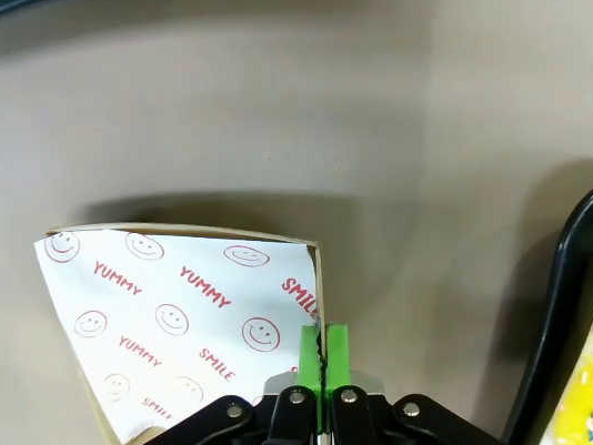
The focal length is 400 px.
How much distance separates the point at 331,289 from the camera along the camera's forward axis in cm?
17.4

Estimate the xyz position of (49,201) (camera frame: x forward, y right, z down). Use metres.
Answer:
(0.192, -0.135, -0.013)

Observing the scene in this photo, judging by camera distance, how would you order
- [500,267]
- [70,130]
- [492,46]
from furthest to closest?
[70,130]
[500,267]
[492,46]

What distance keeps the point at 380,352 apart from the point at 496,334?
56 millimetres

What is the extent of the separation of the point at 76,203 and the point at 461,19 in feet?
0.656

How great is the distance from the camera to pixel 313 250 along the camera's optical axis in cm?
14.0

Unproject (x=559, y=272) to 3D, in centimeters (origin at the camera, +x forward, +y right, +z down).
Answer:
(12.4, 9.5, 1.7)

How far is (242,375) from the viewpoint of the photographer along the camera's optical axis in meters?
0.166

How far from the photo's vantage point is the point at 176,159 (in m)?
0.173

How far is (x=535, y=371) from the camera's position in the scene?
5.24 inches

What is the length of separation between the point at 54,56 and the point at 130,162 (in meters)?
0.077

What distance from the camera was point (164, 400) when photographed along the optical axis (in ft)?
0.595

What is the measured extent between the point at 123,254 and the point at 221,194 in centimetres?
4.9

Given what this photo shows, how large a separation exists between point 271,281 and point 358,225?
4.4 cm

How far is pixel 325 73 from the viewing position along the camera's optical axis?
0.502 feet

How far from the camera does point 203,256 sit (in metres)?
0.148

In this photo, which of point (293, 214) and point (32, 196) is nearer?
point (293, 214)

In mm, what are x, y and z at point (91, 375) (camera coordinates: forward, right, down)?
(178, -106, 77)

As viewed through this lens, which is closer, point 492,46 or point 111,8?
point 492,46

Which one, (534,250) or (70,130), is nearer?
(534,250)

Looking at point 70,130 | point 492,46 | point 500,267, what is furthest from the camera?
point 70,130

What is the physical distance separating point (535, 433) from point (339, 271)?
0.385ft

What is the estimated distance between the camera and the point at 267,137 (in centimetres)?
16.3
